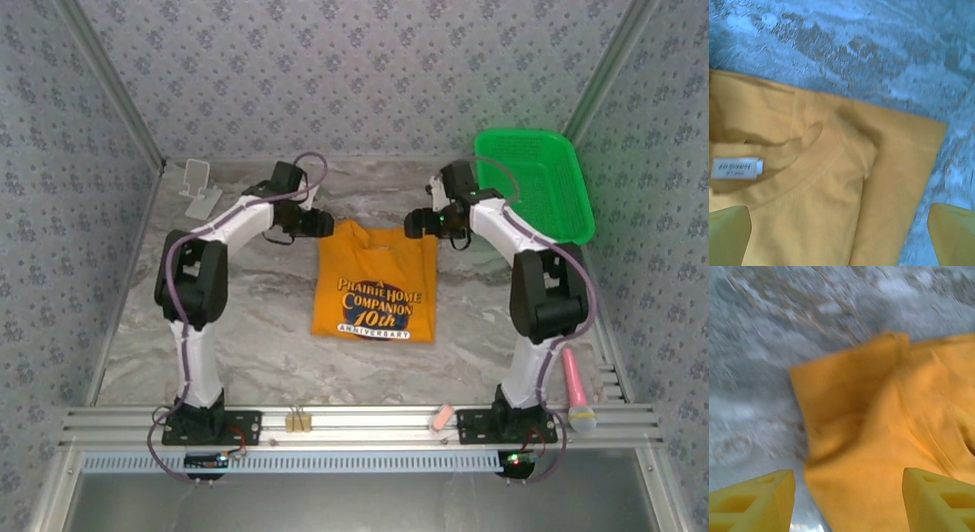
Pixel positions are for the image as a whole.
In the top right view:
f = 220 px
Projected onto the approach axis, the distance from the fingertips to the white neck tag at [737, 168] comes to 8 cm.
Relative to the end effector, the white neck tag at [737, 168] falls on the left.
